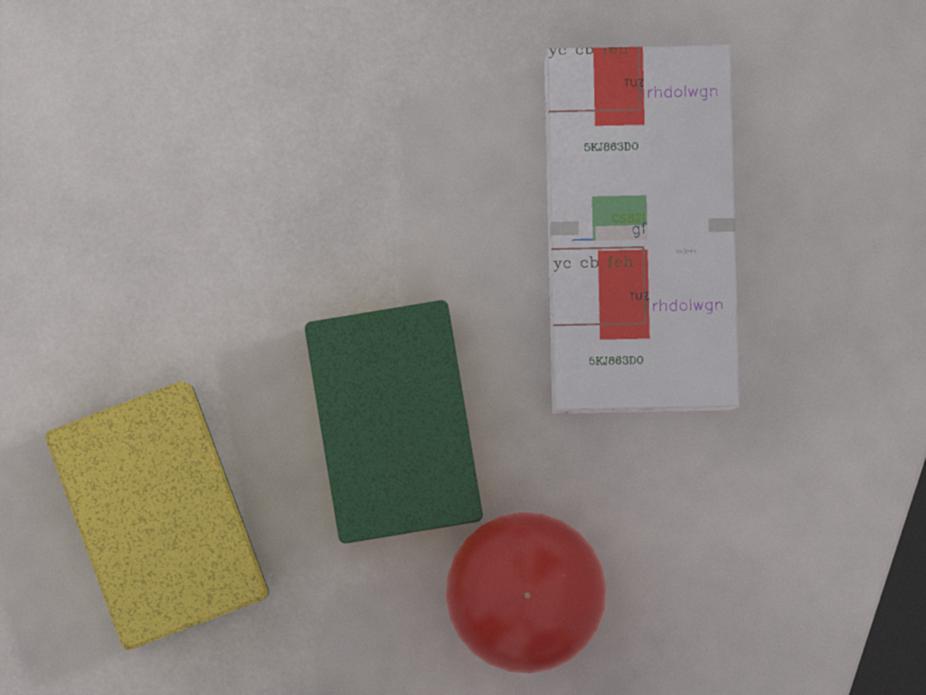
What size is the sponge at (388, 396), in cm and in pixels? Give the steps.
Actual size ≈ 10.6 cm
Edge pixels: (375, 310), (411, 532)
Size in the image = √((411 - 375)² + (532 - 310)²) = 225 px
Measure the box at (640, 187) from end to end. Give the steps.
Actual size ≈ 17.0 cm
Edge pixels: (637, 47), (645, 411)
Size in the image = √((645 - 637)² + (411 - 47)²) = 364 px
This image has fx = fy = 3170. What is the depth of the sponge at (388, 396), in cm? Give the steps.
Distance = focal length × actual size / size in the image = 3170 × 10.6 / 225 = 149.3 cm
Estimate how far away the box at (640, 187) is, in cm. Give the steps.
Distance = focal length × actual size / size in the image = 3170 × 17.0 / 364 = 148.0 cm
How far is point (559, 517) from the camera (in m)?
1.534
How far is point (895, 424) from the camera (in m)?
1.535
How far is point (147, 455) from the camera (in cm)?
150.1
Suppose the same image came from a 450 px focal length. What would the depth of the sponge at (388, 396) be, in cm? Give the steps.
Distance = focal length × actual size / size in the image = 450 × 10.6 / 225 = 21.2 cm
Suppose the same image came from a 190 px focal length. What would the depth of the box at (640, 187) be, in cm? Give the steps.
Distance = focal length × actual size / size in the image = 190 × 17.0 / 364 = 8.9 cm
